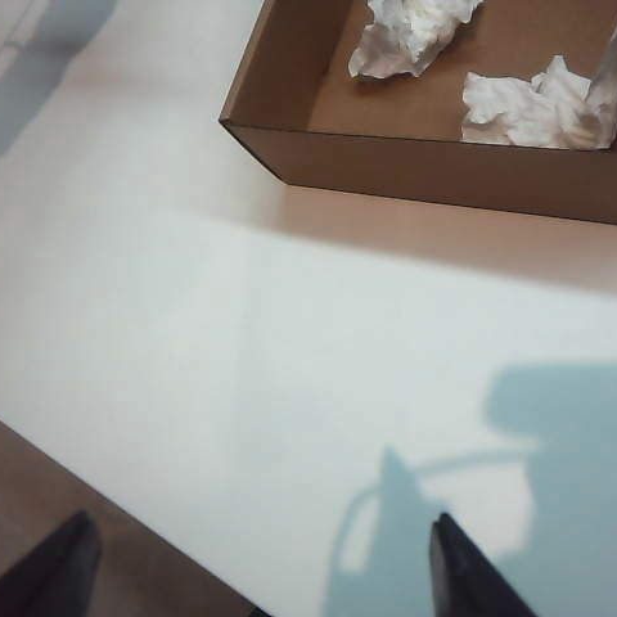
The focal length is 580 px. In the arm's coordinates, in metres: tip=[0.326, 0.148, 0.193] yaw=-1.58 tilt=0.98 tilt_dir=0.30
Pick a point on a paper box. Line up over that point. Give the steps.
Paper box: at (455, 167)
Where the gripper would land: (476, 534)
Error right in the image ≈ 0.012 m (measured in the arm's xy plane; from this camera angle, the point appears left of the landing spot)
Error up in the image ≈ 0.142 m
Image right, in the arm's axes = (cos(yaw), sin(yaw)) = (cos(-1.58), sin(-1.58)) = (-0.009, -1.000)
Image up, in the arm's axes = (-sin(yaw), cos(yaw)) = (1.000, -0.009)
Move = error right × image right + error up × image up = 0.012 × (-0.009, -1.000) + 0.142 × (1.000, -0.009) = (0.142, -0.013) m
Goal = tip + move = (0.326, 0.148) + (0.142, -0.013) = (0.468, 0.135) m
Length of the move = √(0.142² + (-0.013)²) = 0.143 m
Lined up to begin with (within 0.02 m)? 0.143 ≥ 0.02, so no
